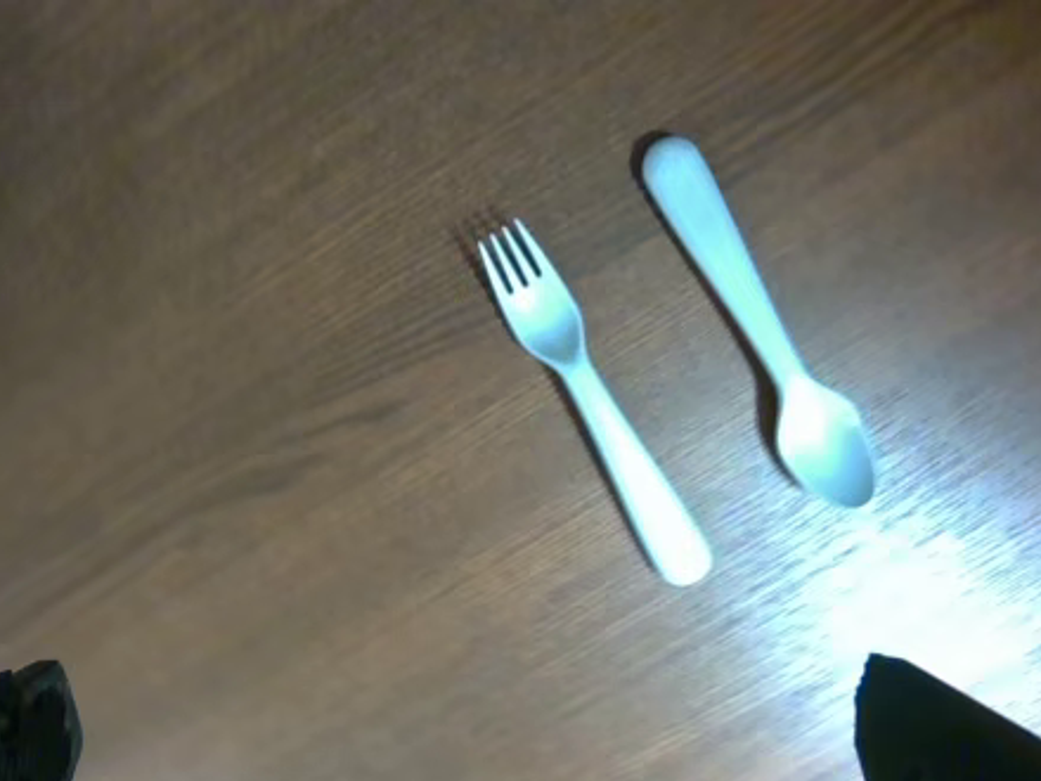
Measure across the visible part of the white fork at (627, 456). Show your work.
True span ≈ 16.1 cm
Opposite edges: (493, 232), (701, 579)
Apparent span = √((701 - 493)² + (579 - 232)²) = 405 px
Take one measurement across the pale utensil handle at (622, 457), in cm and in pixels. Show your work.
True span ≈ 10.1 cm
Opposite edges: (569, 368), (697, 581)
Apparent span = √((697 - 569)² + (581 - 368)²) = 249 px
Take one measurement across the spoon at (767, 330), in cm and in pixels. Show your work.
True span ≈ 15.8 cm
Opposite edges: (672, 139), (854, 505)
Apparent span = √((854 - 672)² + (505 - 139)²) = 409 px
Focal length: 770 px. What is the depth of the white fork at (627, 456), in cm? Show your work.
Depth = focal length × true span / apparent span = 770 × 16.1 / 405 = 30.6 cm
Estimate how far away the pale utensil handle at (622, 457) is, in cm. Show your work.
Depth = focal length × true span / apparent span = 770 × 10.1 / 249 = 31.2 cm
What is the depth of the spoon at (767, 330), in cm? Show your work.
Depth = focal length × true span / apparent span = 770 × 15.8 / 409 = 29.7 cm
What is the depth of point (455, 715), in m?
0.326
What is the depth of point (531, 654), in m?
0.321
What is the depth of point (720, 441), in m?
0.307
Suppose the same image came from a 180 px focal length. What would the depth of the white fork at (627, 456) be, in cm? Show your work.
Depth = focal length × true span / apparent span = 180 × 16.1 / 405 = 7.2 cm
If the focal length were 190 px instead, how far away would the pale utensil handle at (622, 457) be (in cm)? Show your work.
Depth = focal length × true span / apparent span = 190 × 10.1 / 249 = 7.7 cm
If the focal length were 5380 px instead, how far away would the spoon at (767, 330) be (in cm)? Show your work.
Depth = focal length × true span / apparent span = 5380 × 15.8 / 409 = 207.8 cm
